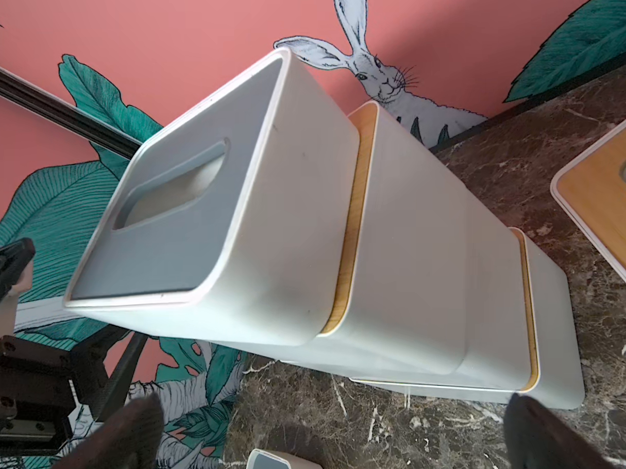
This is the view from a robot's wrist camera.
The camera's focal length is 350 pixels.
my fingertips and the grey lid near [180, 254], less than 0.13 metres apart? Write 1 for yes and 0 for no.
1
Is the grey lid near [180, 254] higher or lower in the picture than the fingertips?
higher
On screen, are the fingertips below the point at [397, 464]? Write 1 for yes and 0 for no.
0
